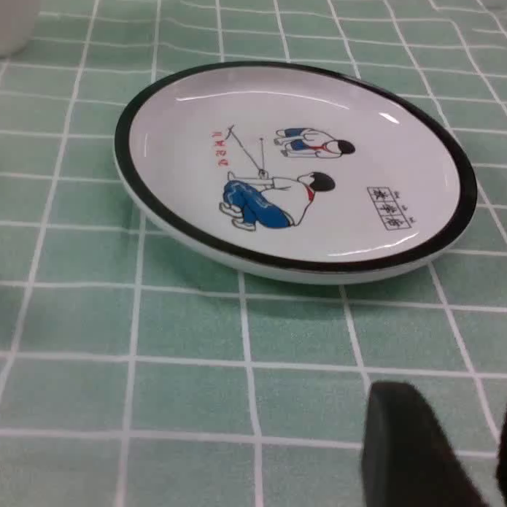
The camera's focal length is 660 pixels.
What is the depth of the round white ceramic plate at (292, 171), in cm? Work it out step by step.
Actual size ≈ 18.9 cm
Opposite edges: (114, 140), (475, 206)
Size in pixels = √((475 − 114)² + (206 − 140)²) = 367 px
Distance = focal length × actual size ÷ size in pixels = 660 × 18.9 ÷ 367 = 34.0 cm
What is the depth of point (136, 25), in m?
0.49
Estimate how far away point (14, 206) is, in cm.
33.4
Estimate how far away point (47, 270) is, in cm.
30.4
